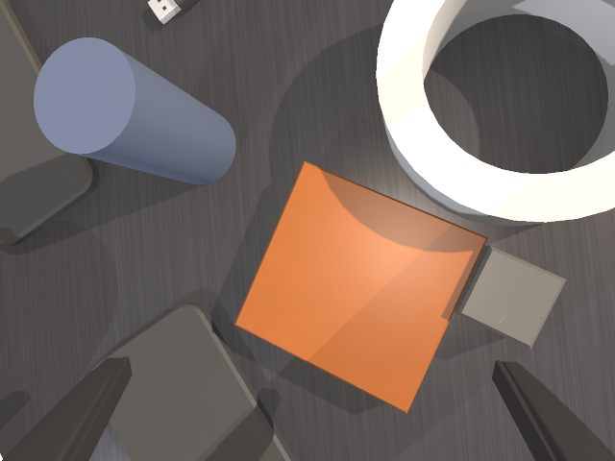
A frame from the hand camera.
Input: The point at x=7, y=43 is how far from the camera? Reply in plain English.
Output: The estimated depth of the point at x=7, y=43 from the camera is 24.8 cm.
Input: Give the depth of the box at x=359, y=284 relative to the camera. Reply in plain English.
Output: The range from the camera to the box at x=359, y=284 is 19.0 cm.
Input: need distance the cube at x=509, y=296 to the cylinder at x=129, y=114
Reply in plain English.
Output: The cube at x=509, y=296 and the cylinder at x=129, y=114 sit about 14.6 cm from each other.
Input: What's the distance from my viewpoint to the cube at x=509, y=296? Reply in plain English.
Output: From where the picture was taken, the cube at x=509, y=296 is about 17.1 cm away.
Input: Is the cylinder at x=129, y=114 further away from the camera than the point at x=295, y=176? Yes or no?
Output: No.
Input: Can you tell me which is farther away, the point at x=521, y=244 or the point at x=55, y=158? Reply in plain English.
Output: Given the point at x=521, y=244 and the point at x=55, y=158, the farther one from the lens is the point at x=55, y=158.
